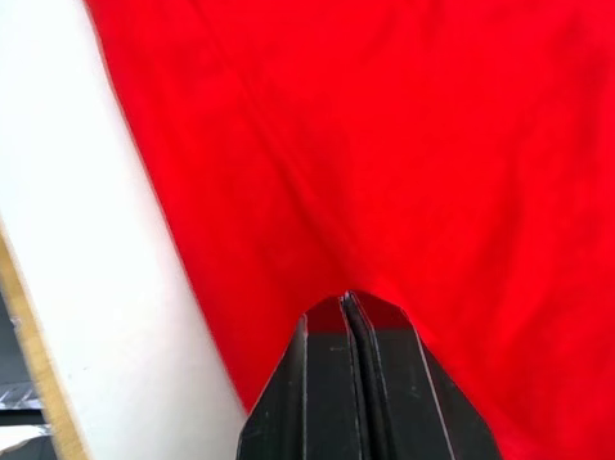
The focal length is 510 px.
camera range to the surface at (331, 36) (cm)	18.5
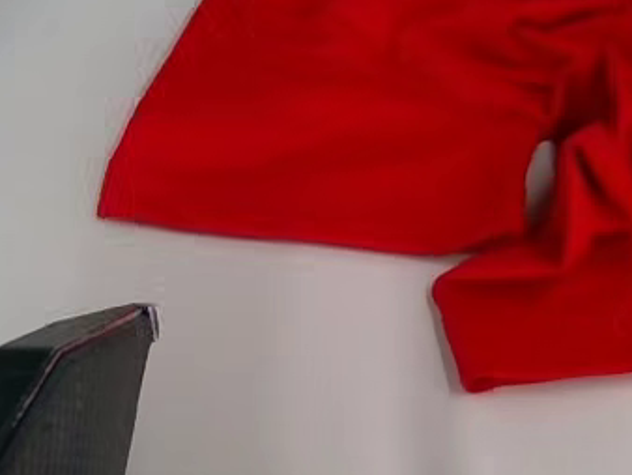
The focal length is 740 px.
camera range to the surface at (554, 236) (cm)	21.6
